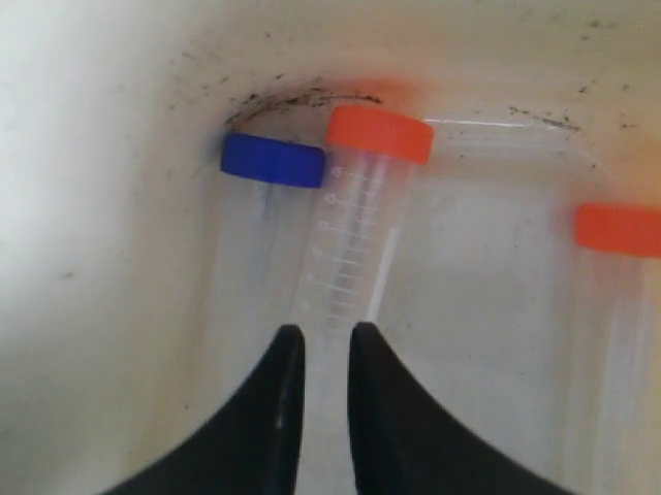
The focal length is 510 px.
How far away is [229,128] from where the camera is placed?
176mm

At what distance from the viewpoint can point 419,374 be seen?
18.5cm

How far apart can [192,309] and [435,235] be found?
0.300 ft

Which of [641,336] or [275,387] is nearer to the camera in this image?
[275,387]

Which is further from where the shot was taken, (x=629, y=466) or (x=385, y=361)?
(x=629, y=466)

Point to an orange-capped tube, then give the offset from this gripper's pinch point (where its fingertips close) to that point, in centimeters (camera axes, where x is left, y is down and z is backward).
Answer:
(356, 226), offset (-1.0, -3.1, -5.9)

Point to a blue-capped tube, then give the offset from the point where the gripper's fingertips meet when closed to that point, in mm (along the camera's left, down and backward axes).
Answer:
[270,159], offset (19, -53, -45)

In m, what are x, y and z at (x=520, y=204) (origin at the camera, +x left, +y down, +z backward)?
(-0.066, -0.007, -0.176)

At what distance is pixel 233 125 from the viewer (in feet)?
0.58

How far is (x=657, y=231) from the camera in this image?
0.498 ft

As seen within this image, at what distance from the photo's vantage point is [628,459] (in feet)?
0.57

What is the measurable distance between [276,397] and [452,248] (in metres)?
0.11

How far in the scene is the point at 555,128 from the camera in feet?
0.57

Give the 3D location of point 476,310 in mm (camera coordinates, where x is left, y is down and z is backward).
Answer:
(-52, 30, -180)

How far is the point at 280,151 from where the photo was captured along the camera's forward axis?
0.17 m

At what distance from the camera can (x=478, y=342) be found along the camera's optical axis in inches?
7.12

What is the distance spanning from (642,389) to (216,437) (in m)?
0.16

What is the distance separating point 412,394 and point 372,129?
0.09 metres
